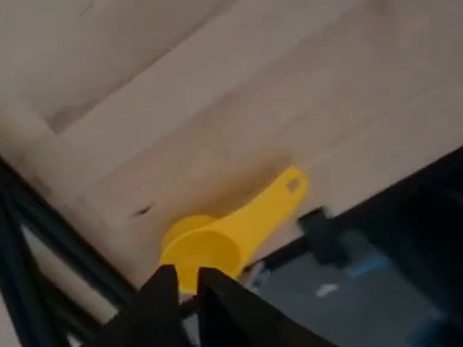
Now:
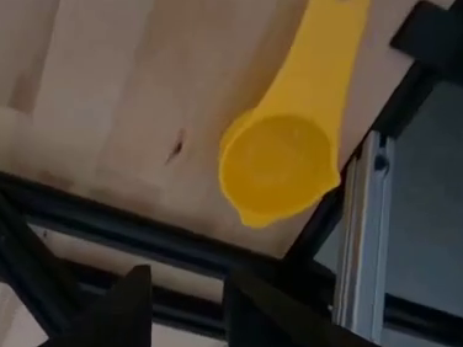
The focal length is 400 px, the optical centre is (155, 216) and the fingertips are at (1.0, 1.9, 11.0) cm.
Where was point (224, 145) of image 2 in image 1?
[177, 232]
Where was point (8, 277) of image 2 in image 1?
out of view
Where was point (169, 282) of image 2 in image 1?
[79, 296]
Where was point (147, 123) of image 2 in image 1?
[133, 186]
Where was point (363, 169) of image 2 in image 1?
[247, 279]
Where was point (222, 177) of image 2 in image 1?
[167, 251]
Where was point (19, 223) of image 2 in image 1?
[14, 218]
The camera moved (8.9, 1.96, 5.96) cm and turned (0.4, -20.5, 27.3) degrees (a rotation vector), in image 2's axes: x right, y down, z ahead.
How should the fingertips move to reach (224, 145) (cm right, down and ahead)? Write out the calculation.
Match in image 1: (177, 232)
Lens distortion: small
Without the rotation = (177, 232) rotated by (-0.4, 20.5, -27.3) degrees = (331, 187)
Disparity in x = 331 − 224 = 107 px
Pixels from centre = 331 − 155 = 176 px
Depth = (focal length × move right − pixels from centre × move ahead) / disparity = (400 × 8.9 − 176 × 5.96) / 107 = (3560 − 1048.96) / 107 = 2511.04 / 107 = 23.5 cm
Right of the camera = (x − centre x) × depth / focal length = (224 − 155) × 23.5 / 400 = 4.1 cm
Down from the camera = (y − centre y) × depth / focal length = (145 − 216) × 23.5 / 400 = -4.2 cm
From the fingertips = (right, down, depth) − fingertips = (4.1, -4.2, 23.5) − (1.0, 1.9, 11.0) = (3.1, -6.1, 12.5) cm
Is that point where the fingertips would close? no
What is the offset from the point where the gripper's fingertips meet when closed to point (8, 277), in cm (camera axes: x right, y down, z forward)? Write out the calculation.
Match in image 1: out of view, so can't triangulate
Depth ≈ 21.2 cm
Right of the camera = (x − centre x) × depth / focal length = (8 − 155) × 21.2 / 400 = -7.8 cm
Down from the camera = (y − centre y) × depth / focal length = (277 − 216) × 21.2 / 400 = 3.2 cm
From the fingertips = (right, down, depth) − fingertips = (-7.8, 3.2, 21.2) − (1.0, 1.9, 11.0) = (-8.8, 1.3, 10.2) cm
Is that point where the fingertips would close? no
